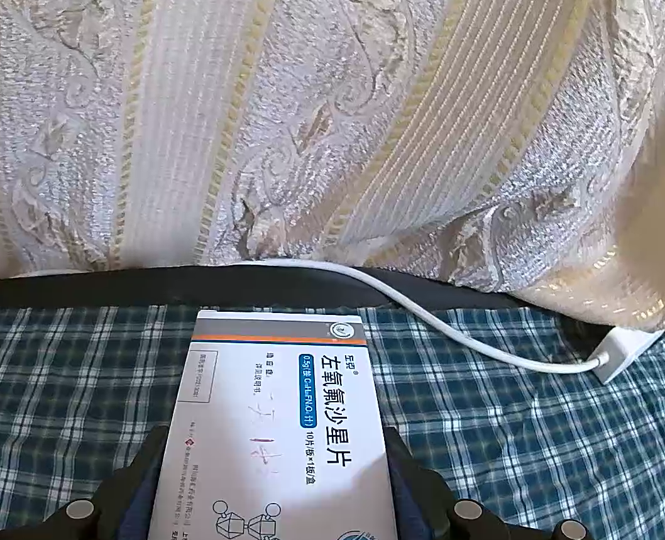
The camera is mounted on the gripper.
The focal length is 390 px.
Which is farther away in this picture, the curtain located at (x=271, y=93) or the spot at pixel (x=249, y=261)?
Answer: The spot at pixel (x=249, y=261)
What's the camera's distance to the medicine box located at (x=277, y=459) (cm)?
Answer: 9.3 centimetres
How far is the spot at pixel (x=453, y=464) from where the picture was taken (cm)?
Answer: 20.0 centimetres
